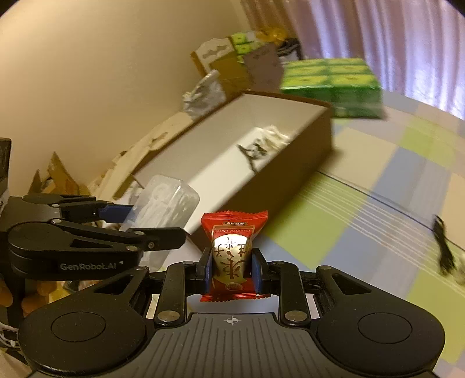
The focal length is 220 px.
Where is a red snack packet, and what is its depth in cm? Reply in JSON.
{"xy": [231, 231], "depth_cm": 11.8}
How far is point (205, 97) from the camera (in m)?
1.123
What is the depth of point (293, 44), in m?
1.262
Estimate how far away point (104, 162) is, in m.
1.454
